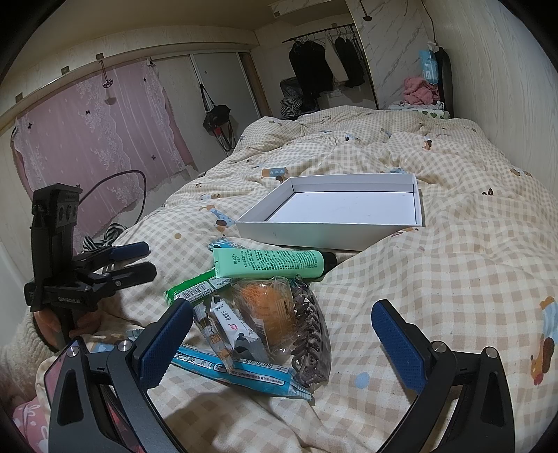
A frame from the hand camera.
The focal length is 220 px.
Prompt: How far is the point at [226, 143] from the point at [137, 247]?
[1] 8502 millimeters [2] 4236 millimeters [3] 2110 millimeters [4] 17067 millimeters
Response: 3

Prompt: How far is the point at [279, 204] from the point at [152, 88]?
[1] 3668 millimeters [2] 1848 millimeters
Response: 2

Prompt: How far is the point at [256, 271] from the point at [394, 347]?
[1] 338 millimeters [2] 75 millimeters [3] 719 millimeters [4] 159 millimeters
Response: 4

